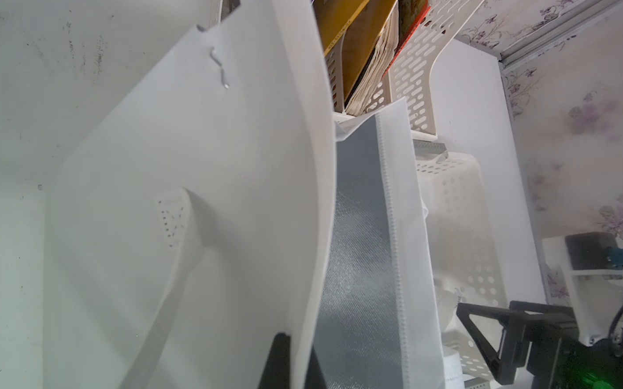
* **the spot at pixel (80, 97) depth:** 31.6 centimetres.
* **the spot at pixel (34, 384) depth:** 26.0 centimetres.
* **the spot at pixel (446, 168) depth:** 50.7 centimetres.
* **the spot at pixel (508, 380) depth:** 29.9 centimetres.
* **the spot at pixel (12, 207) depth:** 27.2 centimetres.
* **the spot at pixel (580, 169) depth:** 69.5 centimetres.
